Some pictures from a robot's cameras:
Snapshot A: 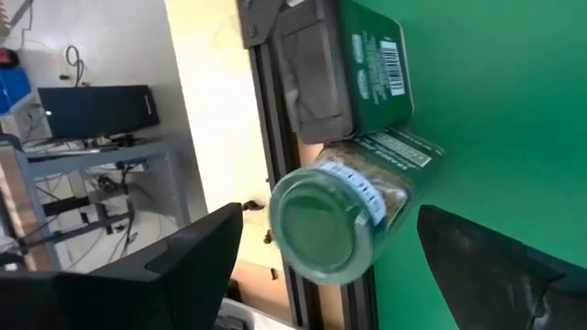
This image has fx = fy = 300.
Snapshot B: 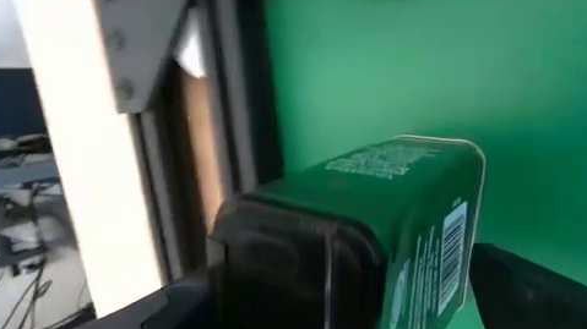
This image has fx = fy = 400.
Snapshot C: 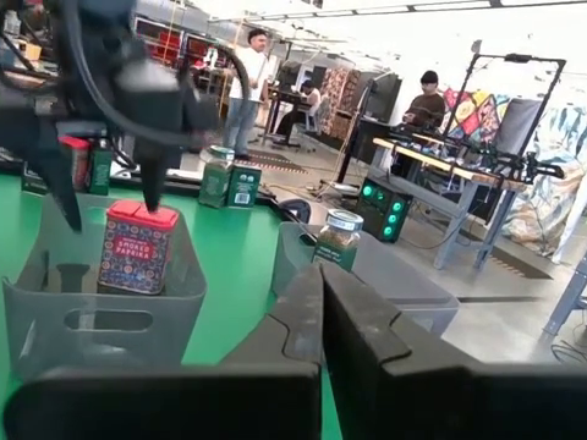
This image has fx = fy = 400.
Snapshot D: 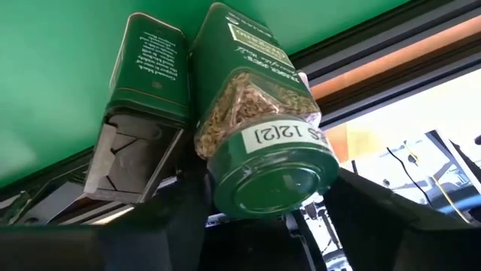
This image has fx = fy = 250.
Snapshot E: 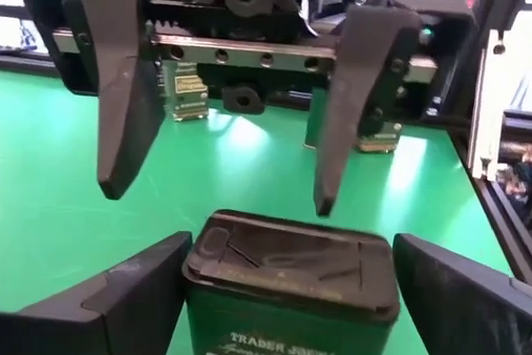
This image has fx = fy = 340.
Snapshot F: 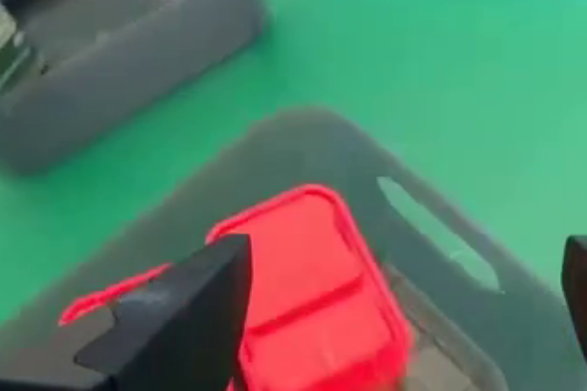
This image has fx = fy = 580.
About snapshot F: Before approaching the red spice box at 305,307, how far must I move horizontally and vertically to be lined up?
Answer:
Left: 0.020m, down: 0.040m
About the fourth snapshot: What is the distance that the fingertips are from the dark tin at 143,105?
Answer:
~0.059m
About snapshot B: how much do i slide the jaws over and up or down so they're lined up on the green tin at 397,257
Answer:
Right: 0.003m, up: 0.022m
